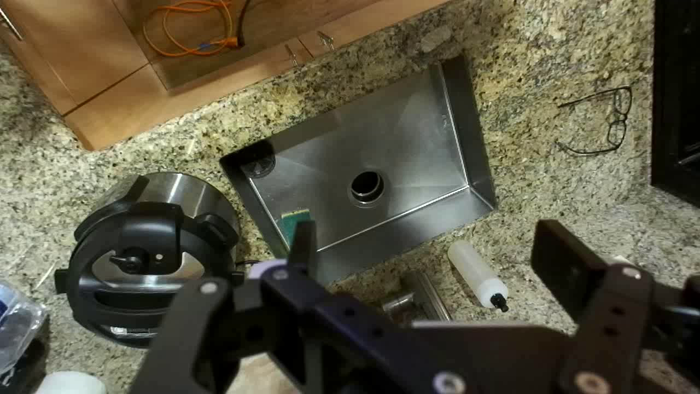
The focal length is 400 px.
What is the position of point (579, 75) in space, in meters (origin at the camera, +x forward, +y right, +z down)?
(0.842, 0.476, -0.256)

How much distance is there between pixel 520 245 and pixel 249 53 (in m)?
1.134

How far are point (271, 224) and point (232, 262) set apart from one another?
13.91 inches

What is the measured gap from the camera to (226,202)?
0.762 meters

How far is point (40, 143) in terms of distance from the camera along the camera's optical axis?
0.684m

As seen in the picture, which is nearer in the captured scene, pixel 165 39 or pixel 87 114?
pixel 87 114

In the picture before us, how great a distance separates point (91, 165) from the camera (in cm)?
71.8

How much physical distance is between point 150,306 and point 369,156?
60.0 centimetres

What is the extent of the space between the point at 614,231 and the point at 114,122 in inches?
47.81

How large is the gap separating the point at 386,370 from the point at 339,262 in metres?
0.962

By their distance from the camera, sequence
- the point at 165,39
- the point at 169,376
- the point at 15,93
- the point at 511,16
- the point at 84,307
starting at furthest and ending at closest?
the point at 165,39, the point at 511,16, the point at 15,93, the point at 84,307, the point at 169,376

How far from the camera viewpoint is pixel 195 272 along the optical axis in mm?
586

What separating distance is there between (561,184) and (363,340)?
101.6 centimetres

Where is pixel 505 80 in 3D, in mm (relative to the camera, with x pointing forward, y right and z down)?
(813, 309, -239)

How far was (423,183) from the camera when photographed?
106.5 cm

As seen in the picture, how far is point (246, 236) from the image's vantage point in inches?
33.85

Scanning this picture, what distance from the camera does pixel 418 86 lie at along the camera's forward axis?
3.099 ft

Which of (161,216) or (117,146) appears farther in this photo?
(117,146)

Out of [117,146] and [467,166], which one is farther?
[467,166]

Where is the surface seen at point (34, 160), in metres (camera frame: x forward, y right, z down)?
(0.694, -0.549, -0.065)

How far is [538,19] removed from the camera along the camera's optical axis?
0.771 m

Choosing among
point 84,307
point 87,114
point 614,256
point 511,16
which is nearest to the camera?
point 84,307

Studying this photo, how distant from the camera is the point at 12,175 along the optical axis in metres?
0.698
